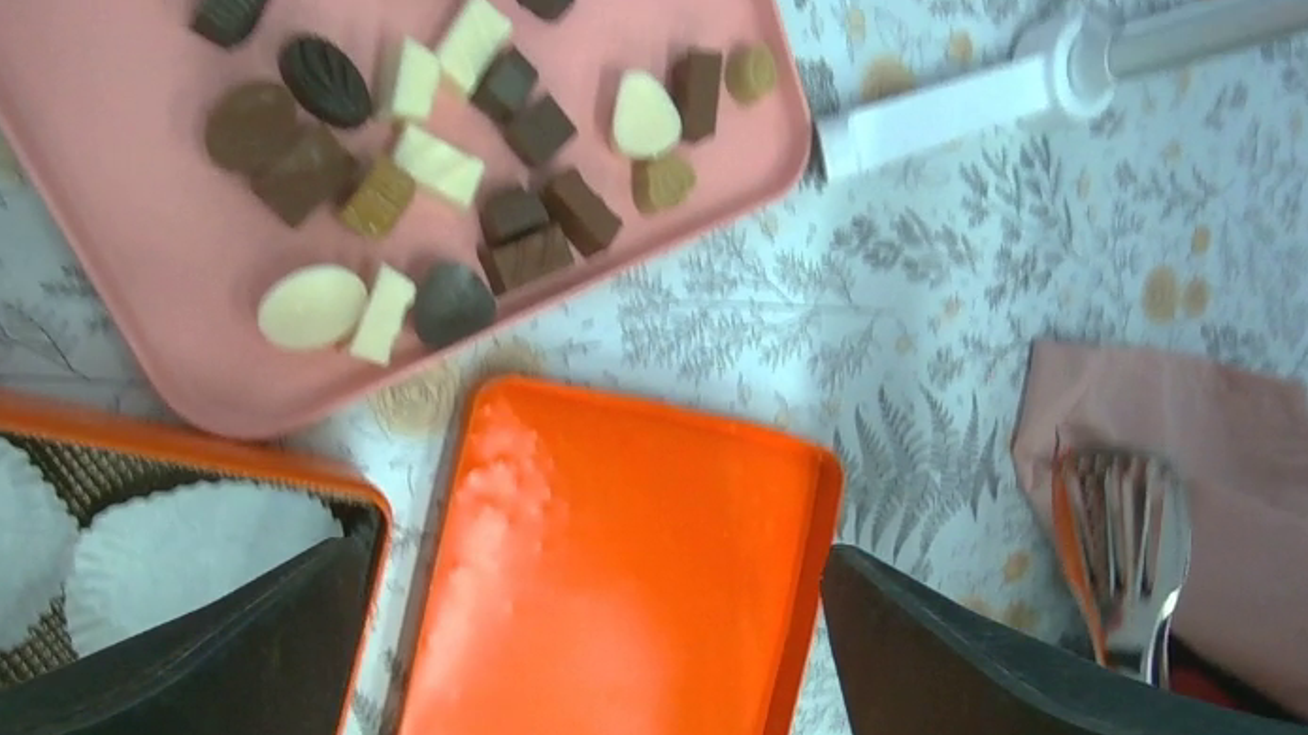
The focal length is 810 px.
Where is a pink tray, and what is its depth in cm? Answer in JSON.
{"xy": [95, 70], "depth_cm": 27.1}
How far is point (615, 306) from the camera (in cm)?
36.8
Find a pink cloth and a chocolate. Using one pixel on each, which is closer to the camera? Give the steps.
Pink cloth: at (1288, 615), depth: about 40.2 cm
Chocolate: at (323, 78), depth: about 28.8 cm
Compare the depths: 28.8 < 40.2
Closer: chocolate
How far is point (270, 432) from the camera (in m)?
0.30
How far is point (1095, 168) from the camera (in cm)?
49.7
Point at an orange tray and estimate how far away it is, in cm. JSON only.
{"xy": [639, 526], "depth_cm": 38.7}
